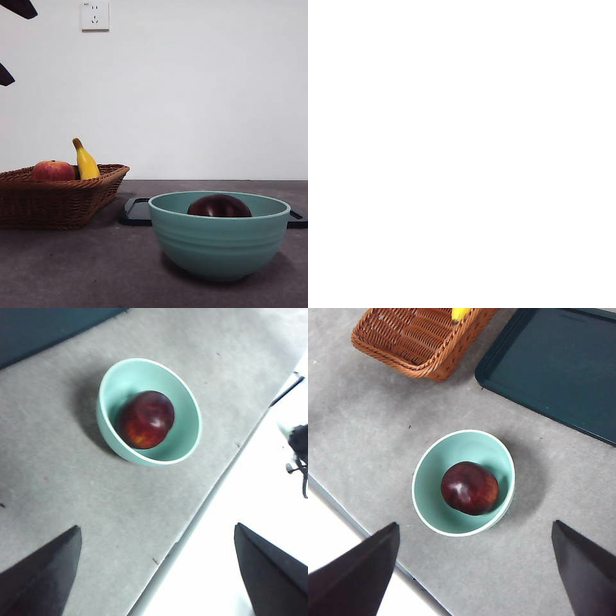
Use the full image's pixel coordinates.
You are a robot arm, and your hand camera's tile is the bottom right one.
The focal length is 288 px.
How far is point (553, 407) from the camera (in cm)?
36.1
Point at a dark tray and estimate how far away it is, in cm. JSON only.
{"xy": [586, 372], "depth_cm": 36.3}
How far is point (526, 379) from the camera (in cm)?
39.0
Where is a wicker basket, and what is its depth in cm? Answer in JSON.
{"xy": [416, 341], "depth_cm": 48.5}
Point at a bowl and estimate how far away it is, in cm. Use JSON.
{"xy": [430, 476], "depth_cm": 36.0}
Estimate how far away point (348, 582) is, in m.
0.082
